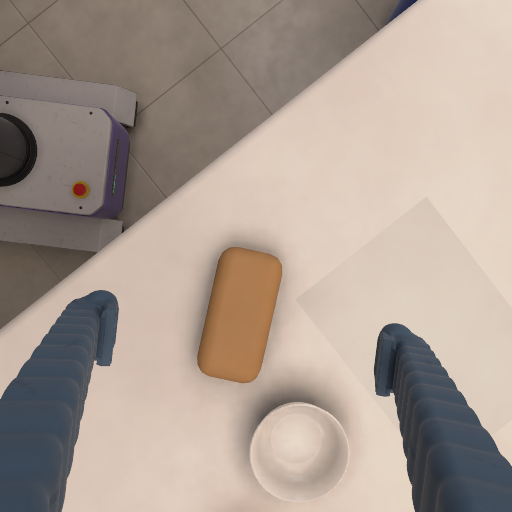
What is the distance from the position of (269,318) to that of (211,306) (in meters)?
0.065

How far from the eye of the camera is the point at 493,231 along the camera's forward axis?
1.537ft

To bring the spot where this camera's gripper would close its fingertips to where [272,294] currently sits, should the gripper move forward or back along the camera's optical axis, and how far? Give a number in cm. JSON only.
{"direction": "forward", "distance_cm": 13.3}

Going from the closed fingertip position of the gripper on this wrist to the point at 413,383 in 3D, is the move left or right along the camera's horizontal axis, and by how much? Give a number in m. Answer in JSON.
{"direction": "right", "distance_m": 0.080}

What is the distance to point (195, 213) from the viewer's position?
1.512ft

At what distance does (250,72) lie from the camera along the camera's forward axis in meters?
1.302

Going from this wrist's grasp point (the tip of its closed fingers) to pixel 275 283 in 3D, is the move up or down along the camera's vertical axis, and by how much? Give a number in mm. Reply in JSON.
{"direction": "up", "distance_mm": 32}

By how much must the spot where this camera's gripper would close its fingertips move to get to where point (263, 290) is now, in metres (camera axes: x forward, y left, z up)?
(0.128, -0.015, 0.024)

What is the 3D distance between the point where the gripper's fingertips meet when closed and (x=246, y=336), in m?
0.132

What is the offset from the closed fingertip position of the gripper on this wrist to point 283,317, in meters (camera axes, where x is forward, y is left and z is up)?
(0.170, -0.039, -0.011)

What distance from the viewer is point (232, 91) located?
1.303 m

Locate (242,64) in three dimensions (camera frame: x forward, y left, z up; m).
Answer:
(1.301, 0.045, 0.635)

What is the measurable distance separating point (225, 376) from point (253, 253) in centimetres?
13.9

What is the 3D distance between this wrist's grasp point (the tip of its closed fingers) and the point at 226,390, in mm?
199

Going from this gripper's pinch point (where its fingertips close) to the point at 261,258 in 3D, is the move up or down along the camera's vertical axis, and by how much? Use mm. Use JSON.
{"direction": "up", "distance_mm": 59}

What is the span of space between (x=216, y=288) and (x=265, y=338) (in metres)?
0.078

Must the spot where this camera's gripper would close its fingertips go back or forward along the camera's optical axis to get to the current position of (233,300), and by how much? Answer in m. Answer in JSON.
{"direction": "forward", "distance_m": 0.128}

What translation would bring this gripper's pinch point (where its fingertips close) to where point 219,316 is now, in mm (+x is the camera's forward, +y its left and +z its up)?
(129, 33, -4)

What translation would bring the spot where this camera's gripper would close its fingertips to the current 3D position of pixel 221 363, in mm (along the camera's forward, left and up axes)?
(129, 31, -55)

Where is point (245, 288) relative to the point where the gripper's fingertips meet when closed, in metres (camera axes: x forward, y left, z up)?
(0.128, 0.005, 0.027)
